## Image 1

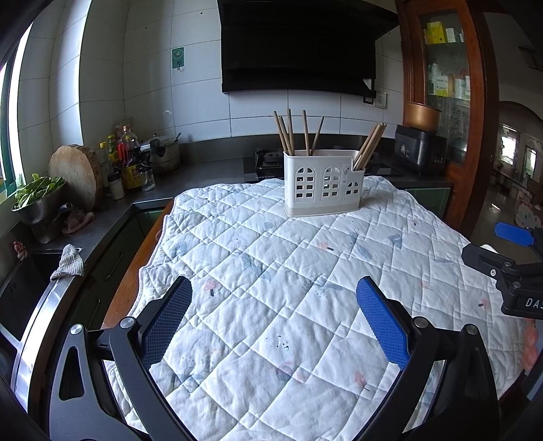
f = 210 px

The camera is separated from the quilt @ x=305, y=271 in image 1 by 12.8 inches.
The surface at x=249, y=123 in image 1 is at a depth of 42.8 inches.
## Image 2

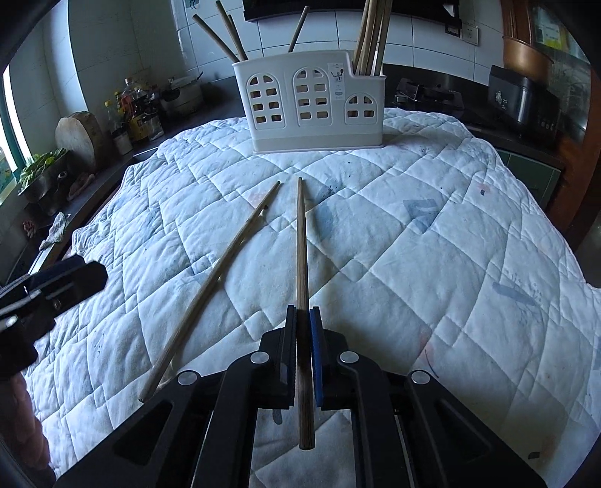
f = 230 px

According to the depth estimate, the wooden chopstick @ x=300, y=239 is 6.7 inches from the camera.
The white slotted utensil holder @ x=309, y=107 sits 10.3 inches from the camera.
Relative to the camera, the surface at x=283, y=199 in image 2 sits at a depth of 9.0 inches.
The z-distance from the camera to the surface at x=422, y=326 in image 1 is 2.3 inches.
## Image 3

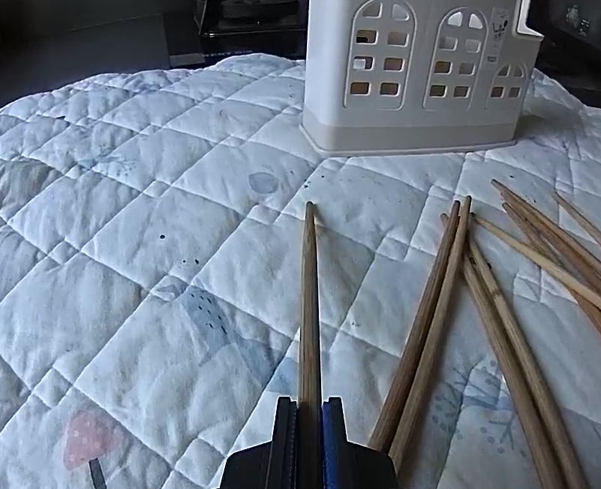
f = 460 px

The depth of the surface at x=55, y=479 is 5.6 inches.
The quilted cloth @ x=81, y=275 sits 9.1 inches from the camera.
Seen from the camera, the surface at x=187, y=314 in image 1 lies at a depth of 10.0 inches.
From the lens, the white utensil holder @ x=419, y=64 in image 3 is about 12.0 inches away.
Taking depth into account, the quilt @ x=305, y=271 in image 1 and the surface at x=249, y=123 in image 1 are 39.4 inches apart.
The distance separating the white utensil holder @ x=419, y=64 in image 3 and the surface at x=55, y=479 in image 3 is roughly 12.8 inches.
